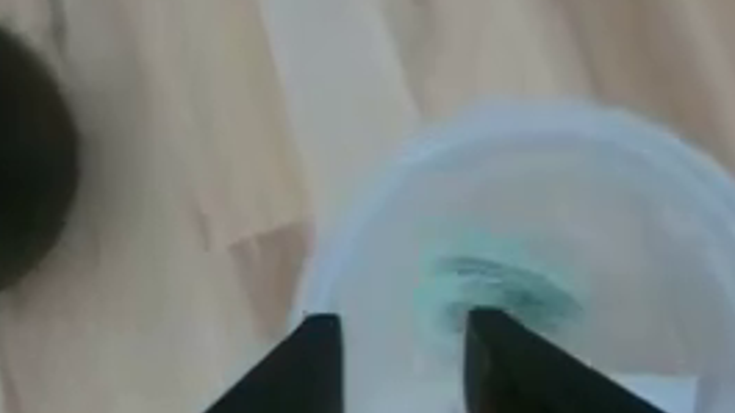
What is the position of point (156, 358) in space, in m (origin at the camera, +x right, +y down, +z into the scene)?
(-0.073, 0.052, 0.307)

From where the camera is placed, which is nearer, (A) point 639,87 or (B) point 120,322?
(A) point 639,87

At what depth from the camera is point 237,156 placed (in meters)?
0.313

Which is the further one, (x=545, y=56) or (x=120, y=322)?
(x=120, y=322)

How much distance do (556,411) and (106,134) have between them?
0.918 feet

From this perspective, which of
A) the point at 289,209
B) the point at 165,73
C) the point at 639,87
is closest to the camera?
the point at 639,87

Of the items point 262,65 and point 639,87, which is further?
point 262,65

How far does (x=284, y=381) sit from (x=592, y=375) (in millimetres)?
29

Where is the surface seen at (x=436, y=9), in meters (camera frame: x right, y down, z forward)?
(0.023, -0.066, 0.301)

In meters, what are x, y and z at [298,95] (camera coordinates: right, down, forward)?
(-0.024, -0.038, 0.310)

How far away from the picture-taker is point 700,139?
0.885 ft

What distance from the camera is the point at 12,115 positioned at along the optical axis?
0.272m

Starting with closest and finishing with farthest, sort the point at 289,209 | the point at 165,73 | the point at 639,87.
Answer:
the point at 639,87
the point at 289,209
the point at 165,73

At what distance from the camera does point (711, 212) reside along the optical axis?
0.187m

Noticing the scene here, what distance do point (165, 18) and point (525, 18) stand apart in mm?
133

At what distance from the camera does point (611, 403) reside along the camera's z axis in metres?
0.080

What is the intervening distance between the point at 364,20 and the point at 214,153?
7.0 centimetres

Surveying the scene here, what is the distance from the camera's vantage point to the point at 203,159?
0.316m

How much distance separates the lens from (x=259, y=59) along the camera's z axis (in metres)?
0.317

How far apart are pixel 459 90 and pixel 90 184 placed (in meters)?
0.139

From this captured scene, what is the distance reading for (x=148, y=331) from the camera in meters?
0.310

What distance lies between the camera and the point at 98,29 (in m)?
0.340

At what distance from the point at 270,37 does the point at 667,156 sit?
0.169 meters
